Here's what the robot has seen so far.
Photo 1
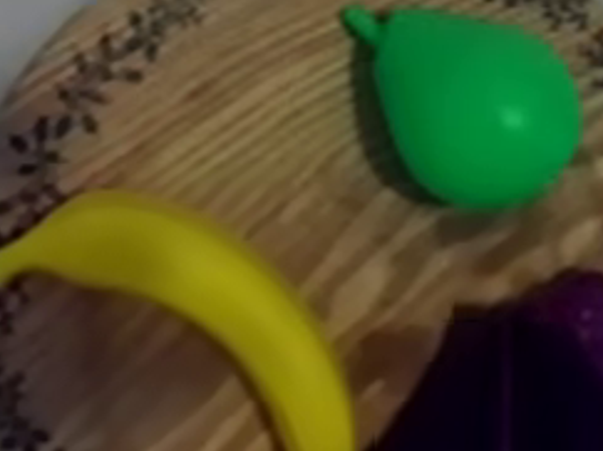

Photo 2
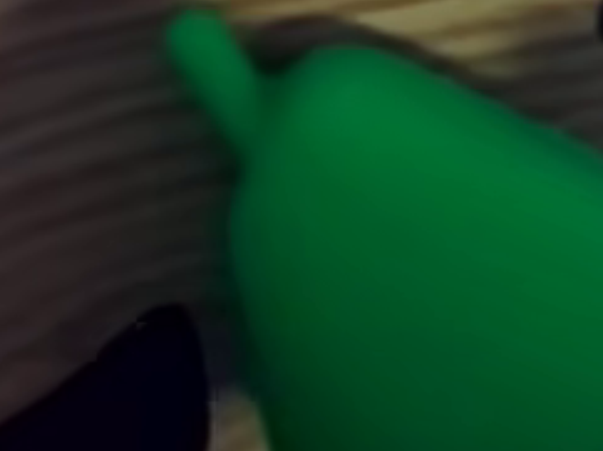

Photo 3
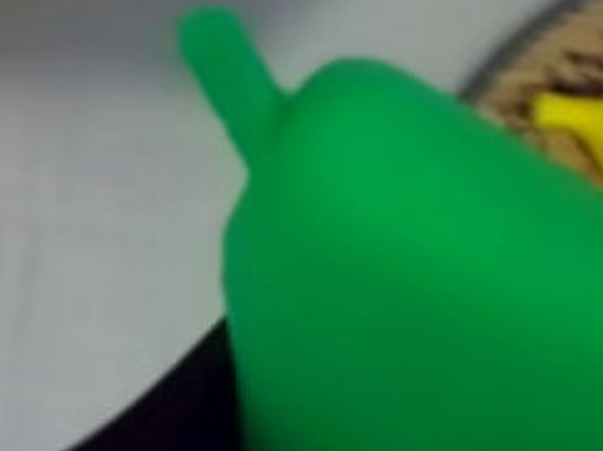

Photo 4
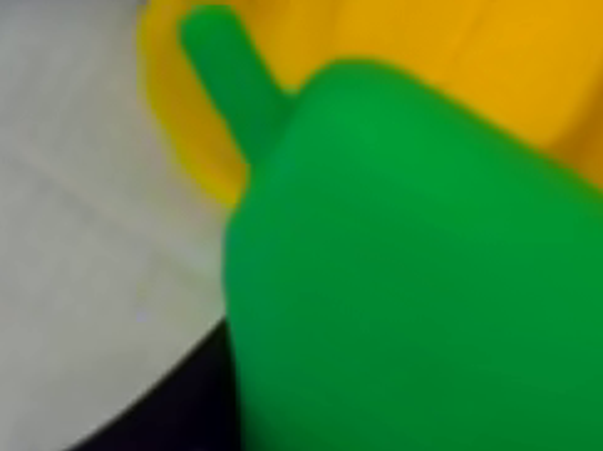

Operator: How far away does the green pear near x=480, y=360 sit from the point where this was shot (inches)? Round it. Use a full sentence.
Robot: In camera coordinates, the green pear near x=480, y=360 has a depth of 4 inches.
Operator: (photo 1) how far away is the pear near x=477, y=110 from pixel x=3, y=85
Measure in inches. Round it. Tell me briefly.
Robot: Straight-line distance, pixel x=3, y=85 to the pear near x=477, y=110: 7 inches.
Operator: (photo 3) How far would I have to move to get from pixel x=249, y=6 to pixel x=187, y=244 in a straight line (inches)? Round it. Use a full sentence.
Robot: Measured point to point, pixel x=249, y=6 and pixel x=187, y=244 are 4 inches apart.
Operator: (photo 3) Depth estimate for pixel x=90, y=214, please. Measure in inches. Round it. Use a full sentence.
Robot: Measured from the camera, pixel x=90, y=214 is 14 inches away.
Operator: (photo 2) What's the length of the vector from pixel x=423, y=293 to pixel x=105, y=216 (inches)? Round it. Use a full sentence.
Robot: The straight-line distance between pixel x=423, y=293 and pixel x=105, y=216 is 2 inches.
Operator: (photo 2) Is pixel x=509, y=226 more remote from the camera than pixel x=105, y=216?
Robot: no
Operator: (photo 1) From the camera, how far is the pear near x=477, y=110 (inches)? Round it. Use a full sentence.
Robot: From where the picture was taken, the pear near x=477, y=110 is about 13 inches away.
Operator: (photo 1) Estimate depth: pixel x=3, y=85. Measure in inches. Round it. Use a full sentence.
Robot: Seen from the camera, pixel x=3, y=85 lies at a depth of 14 inches.
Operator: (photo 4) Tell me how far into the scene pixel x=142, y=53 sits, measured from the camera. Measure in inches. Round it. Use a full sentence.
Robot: The distance from the camera to pixel x=142, y=53 comes out to 10 inches.
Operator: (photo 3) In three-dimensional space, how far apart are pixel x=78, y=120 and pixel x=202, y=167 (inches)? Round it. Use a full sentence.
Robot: distance from pixel x=78, y=120 to pixel x=202, y=167 is roughly 2 inches
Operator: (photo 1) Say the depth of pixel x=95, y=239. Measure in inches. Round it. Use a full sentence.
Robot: The camera sees pixel x=95, y=239 at a depth of 13 inches.
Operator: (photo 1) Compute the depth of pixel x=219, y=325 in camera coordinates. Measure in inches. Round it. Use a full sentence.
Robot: The camera is separated from pixel x=219, y=325 by 13 inches.
